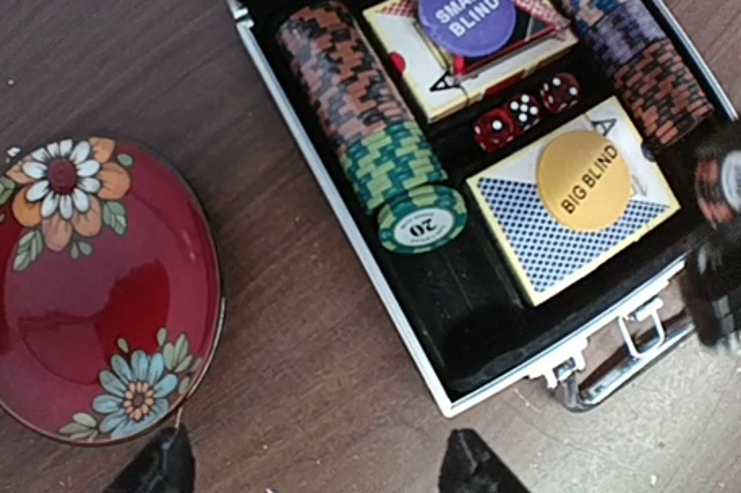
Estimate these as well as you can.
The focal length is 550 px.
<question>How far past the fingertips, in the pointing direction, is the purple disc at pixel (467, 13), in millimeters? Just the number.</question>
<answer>187</answer>
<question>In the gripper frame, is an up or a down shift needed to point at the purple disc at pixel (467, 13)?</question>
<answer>up</answer>
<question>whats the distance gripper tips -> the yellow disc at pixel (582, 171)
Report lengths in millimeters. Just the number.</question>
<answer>187</answer>
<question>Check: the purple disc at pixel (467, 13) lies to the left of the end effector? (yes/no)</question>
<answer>no</answer>
